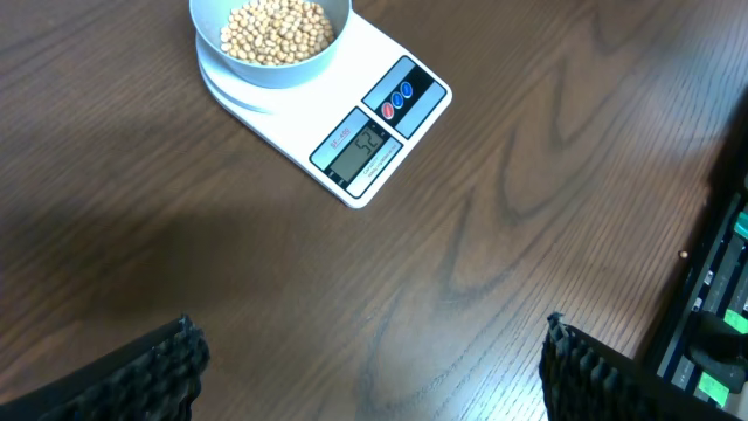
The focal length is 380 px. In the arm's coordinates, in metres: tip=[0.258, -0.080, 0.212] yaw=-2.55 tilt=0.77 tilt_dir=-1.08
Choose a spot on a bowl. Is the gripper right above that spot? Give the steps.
Bowl: pixel (271, 81)
Going straight down, the gripper lands at: (348, 336)
Offset right in the picture ≈ -0.067 m
Offset up in the picture ≈ 0.189 m
Picture right, in the arm's axes = (cos(yaw), sin(yaw)) = (cos(-2.55), sin(-2.55)) = (-0.830, -0.558)
Picture up, in the arm's axes = (-sin(yaw), cos(yaw)) = (0.558, -0.830)
Move = offset right × picture right + offset up × picture up = -0.067 × (-0.830, -0.558) + 0.189 × (0.558, -0.830) = (0.161, -0.119) m
Goal = tip + move = (0.258, -0.080) + (0.161, -0.119) = (0.419, -0.199) m
Distance to move = √(0.161² + (-0.119)²) = 0.200 m
Lined up (within 0.02 m)? 0.200 ≥ 0.02, so no
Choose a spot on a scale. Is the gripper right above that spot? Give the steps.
Scale: pixel (346, 122)
Going straight down, the gripper lands at: (348, 336)
Offset right in the picture ≈ -0.007 m
Offset up in the picture ≈ 0.179 m
Picture right, in the arm's axes = (cos(yaw), sin(yaw)) = (cos(-2.55), sin(-2.55)) = (-0.830, -0.558)
Picture up, in the arm's axes = (-sin(yaw), cos(yaw)) = (0.558, -0.830)
Move = offset right × picture right + offset up × picture up = -0.007 × (-0.830, -0.558) + 0.179 × (0.558, -0.830) = (0.106, -0.145) m
Goal = tip + move = (0.258, -0.080) + (0.106, -0.145) = (0.364, -0.225) m
Distance to move = √(0.106² + (-0.145)²) = 0.180 m
Lined up (within 0.02 m)? 0.180 ≥ 0.02, so no
